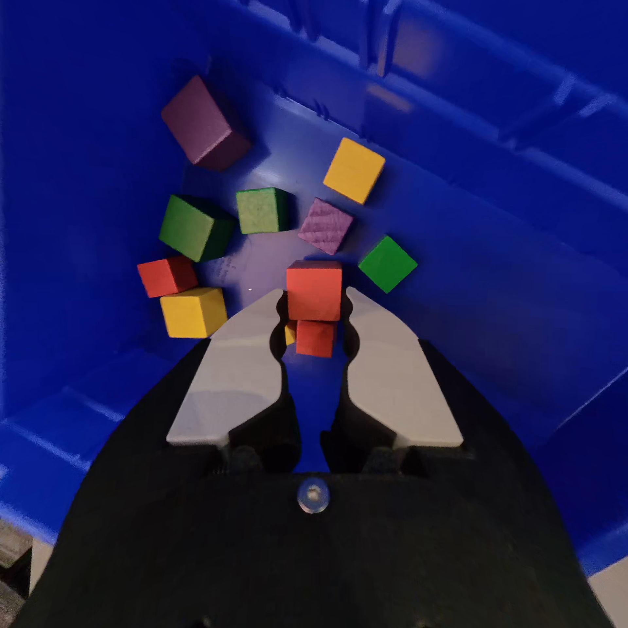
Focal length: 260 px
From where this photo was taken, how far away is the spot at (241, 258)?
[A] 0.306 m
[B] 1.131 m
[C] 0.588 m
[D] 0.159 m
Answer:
[D] 0.159 m
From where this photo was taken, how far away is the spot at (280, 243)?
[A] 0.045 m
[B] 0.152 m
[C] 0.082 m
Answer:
[B] 0.152 m
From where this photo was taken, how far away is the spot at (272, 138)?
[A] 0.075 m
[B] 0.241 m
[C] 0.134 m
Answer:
[C] 0.134 m
